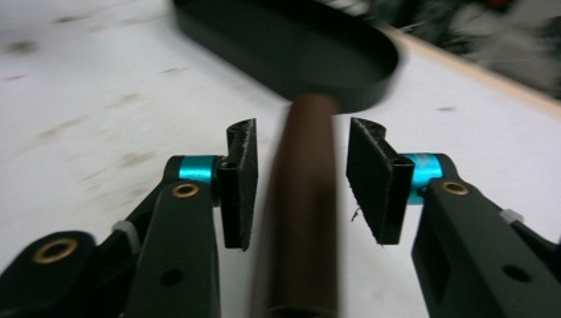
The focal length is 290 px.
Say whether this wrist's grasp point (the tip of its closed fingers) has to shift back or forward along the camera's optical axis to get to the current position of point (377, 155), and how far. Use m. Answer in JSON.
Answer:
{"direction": "back", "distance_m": 0.023}

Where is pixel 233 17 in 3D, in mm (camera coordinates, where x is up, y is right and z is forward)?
(183, -60, 372)

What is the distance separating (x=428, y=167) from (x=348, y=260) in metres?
0.108

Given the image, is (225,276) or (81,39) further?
(81,39)

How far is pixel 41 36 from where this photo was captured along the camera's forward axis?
1.026 ft

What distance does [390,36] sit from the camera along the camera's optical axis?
30.8 centimetres

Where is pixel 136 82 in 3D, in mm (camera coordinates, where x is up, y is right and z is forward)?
(72, -136, 272)

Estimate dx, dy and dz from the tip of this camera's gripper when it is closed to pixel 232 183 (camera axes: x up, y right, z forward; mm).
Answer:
(0, -22, -32)

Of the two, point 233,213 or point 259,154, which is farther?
point 259,154

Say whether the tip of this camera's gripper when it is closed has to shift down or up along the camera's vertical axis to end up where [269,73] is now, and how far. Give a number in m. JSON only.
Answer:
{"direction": "up", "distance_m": 0.085}

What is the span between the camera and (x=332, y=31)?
1.172 feet

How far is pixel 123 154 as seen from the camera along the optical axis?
0.216 m

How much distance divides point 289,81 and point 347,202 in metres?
0.119

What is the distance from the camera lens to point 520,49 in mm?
1702

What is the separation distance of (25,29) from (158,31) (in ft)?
0.460

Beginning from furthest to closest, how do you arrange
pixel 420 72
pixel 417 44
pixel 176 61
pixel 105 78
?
pixel 417 44 → pixel 420 72 → pixel 176 61 → pixel 105 78

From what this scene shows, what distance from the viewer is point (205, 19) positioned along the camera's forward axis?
362 mm

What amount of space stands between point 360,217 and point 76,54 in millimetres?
319

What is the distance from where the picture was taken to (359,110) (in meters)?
0.267

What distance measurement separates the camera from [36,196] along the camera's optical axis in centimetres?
18.8

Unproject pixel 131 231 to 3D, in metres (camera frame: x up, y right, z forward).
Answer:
(-0.018, -0.036, 0.070)

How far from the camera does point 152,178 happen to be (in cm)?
20.4

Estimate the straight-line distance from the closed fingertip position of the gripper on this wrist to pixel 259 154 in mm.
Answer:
115

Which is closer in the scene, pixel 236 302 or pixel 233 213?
pixel 233 213

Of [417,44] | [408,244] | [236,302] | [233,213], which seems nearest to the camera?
[233,213]

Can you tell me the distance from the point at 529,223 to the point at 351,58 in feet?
0.733

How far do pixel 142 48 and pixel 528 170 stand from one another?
1.268ft
